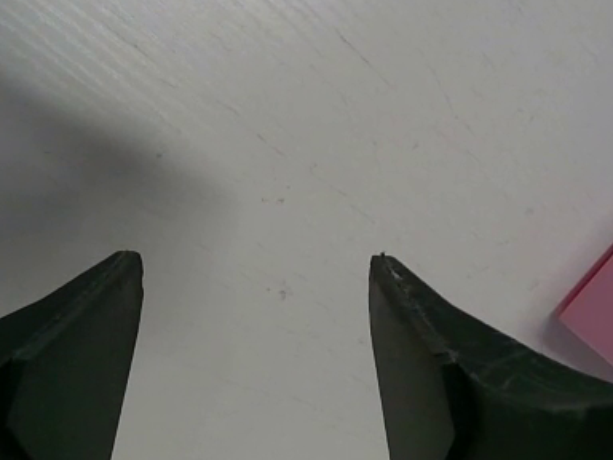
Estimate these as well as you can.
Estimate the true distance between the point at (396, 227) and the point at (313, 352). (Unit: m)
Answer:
0.066 m.
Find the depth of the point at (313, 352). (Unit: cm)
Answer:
27.6 cm.
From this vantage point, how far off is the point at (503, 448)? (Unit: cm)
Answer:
6.3 cm.
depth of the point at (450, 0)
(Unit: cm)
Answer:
21.8 cm.
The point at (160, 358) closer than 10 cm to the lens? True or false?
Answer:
False.
